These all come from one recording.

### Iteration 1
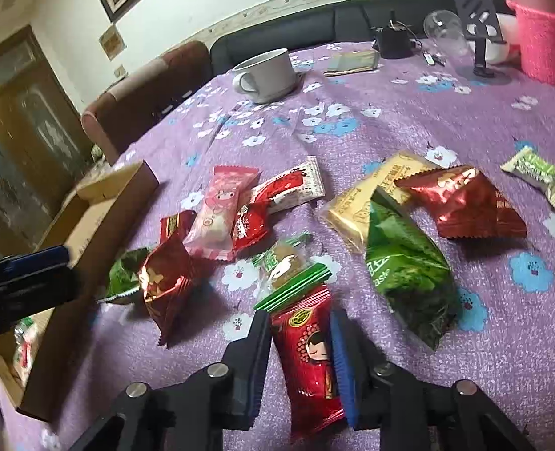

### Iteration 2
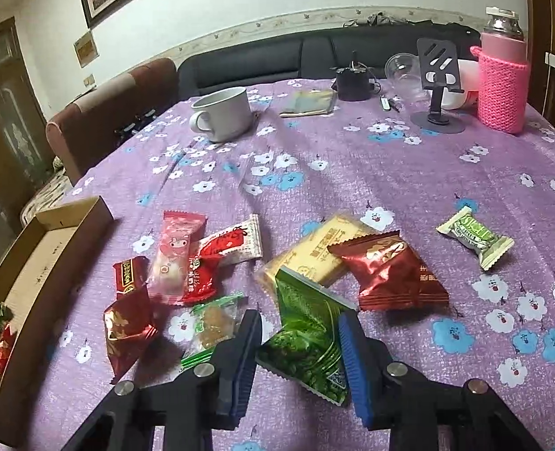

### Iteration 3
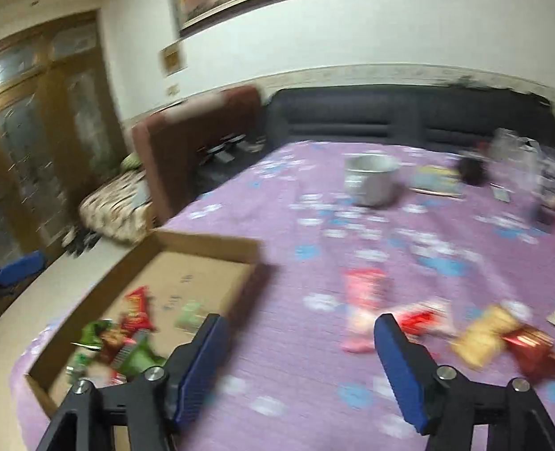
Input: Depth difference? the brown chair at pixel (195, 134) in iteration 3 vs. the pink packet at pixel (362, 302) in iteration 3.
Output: 118.7 cm
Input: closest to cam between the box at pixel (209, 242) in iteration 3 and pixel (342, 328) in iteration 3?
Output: Pixel (342, 328) in iteration 3
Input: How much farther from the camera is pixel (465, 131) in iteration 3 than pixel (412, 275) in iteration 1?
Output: 99.4 cm
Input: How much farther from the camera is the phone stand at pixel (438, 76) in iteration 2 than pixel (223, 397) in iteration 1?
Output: 21.1 cm
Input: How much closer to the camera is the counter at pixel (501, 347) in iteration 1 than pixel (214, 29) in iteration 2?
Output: 132.5 cm
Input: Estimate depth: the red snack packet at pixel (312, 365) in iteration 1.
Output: 9.9 cm
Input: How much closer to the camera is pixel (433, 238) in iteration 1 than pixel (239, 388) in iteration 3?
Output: 7.3 cm
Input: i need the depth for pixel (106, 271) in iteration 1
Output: 23.3 cm
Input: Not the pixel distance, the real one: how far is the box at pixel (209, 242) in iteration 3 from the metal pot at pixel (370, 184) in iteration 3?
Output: 24.5 cm
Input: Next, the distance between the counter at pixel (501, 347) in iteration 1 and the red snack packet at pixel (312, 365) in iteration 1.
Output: 8.6 cm
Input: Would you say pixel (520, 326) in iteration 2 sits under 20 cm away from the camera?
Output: Yes
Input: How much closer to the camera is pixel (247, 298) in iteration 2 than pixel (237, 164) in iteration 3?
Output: 127.2 cm
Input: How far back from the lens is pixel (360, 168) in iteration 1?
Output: 19.3 cm
